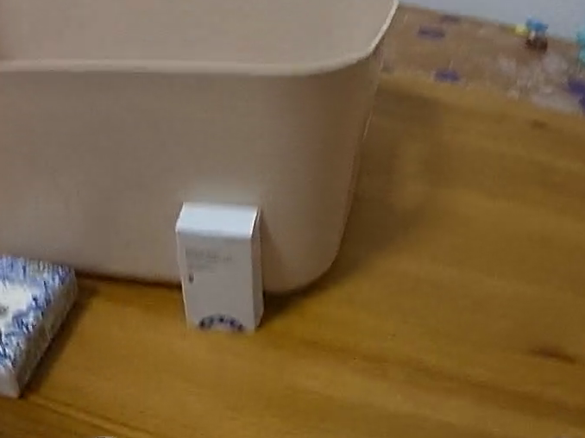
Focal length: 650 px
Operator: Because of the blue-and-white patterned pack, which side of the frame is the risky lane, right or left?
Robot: left
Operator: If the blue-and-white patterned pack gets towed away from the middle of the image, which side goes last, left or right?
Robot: right
